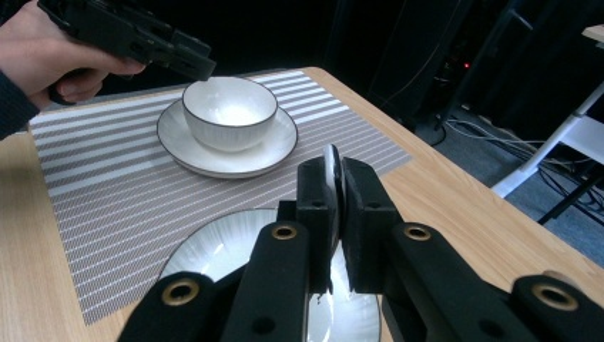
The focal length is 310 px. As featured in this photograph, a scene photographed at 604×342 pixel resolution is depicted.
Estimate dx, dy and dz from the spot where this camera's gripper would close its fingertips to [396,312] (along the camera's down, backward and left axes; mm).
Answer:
(26, 42, -13)

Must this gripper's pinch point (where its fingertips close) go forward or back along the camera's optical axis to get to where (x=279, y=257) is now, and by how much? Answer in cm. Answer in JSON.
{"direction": "back", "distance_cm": 5.1}

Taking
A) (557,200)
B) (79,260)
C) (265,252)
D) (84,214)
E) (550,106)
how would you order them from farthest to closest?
(550,106), (557,200), (84,214), (79,260), (265,252)

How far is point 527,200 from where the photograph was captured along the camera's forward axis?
1.491 meters

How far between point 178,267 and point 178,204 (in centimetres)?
9.9

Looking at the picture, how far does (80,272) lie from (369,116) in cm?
46.7

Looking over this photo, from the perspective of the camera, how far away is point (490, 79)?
73.75 inches

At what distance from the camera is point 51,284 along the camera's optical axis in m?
0.257

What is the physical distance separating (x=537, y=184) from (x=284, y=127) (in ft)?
5.614

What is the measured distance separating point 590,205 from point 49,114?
2119mm

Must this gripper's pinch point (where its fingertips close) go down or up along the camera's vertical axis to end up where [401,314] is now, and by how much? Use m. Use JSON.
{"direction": "down", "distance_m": 0.026}

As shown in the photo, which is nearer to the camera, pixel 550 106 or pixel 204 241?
pixel 204 241

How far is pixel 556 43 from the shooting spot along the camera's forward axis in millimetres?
1591

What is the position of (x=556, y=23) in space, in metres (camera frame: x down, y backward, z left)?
(-0.745, -1.563, -1.294)

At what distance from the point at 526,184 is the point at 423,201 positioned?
153.0 centimetres

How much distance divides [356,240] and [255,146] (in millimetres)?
350

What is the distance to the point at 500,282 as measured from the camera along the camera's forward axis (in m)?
0.345

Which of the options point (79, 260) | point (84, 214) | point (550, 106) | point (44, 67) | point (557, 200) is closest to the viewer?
point (44, 67)

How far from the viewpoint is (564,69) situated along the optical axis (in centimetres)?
160.5

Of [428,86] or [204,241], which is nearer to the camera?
[204,241]

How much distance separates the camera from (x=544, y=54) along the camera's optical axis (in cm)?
164.0

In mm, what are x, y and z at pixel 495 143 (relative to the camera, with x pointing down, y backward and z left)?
(-161, -1837, -1156)

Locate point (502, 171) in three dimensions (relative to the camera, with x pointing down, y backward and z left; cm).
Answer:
(0.8, -163.6, -106.8)

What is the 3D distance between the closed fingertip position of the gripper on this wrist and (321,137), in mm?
375

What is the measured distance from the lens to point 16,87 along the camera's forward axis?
0.245 m

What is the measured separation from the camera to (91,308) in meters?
0.249
